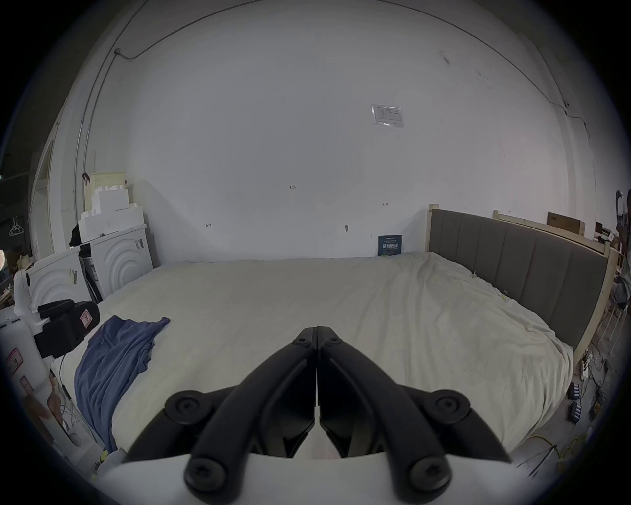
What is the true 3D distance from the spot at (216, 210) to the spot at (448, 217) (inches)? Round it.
Straight line: 59 inches.
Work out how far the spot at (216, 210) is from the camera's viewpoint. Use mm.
I'd say 1175 millimetres.
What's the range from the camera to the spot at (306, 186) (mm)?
It's 1139 millimetres away.
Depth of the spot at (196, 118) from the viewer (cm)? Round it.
98 centimetres, roughly.
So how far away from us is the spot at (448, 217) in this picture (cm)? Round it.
Roughly 89 centimetres.
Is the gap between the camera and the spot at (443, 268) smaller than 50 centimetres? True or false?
False
